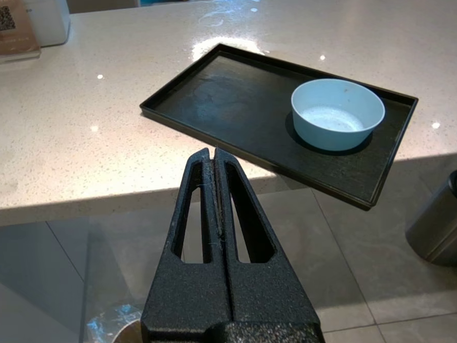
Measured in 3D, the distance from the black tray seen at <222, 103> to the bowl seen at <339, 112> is 17.8cm.
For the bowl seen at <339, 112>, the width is 12.0cm.
